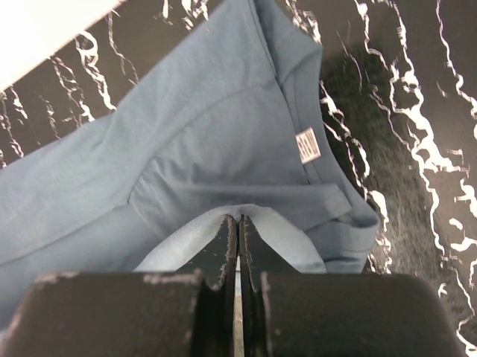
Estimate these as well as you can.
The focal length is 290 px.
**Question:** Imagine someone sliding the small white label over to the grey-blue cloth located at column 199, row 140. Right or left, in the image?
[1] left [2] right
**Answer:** [1] left

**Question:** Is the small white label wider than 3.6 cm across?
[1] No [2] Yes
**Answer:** [1] No

